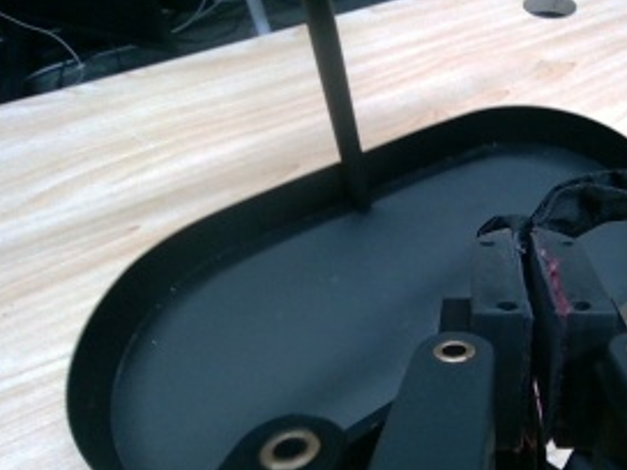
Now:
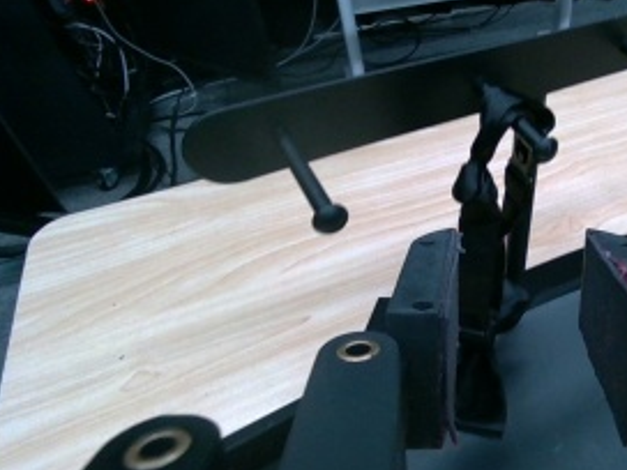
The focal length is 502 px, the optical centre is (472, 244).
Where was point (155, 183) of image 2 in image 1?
hidden
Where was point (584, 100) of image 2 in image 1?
[458, 2]
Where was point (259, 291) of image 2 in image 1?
[80, 206]
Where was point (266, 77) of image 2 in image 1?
[159, 40]
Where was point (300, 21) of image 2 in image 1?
out of view
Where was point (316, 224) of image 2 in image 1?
moved
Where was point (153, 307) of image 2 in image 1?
out of view
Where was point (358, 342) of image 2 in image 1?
on the gripper
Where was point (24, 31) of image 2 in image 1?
out of view
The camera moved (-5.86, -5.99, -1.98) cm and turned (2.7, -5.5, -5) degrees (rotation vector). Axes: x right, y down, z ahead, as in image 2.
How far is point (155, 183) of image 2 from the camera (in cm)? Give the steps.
In image 1: hidden, so can't triangulate
Estimated depth ≈ 133.5 cm
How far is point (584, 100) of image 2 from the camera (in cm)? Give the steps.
In image 1: (458, 2)
Lens distortion: small
Without the rotation = (458, 2) rotated by (-2.7, 5.5, 5) degrees = (526, 31)
Disparity in y = 31 − 100 = -69 px
Pixels from centre = 31 − 244 = -213 px
Depth = (focal length × move down − pixels from centre × move ahead) / disparity = (502 × (-5.99) − (-213) × (-1.98)) / (-69) = (-3006.98 − 421.74) / (-69) = -3428.72 / (-69) = 49.7 cm
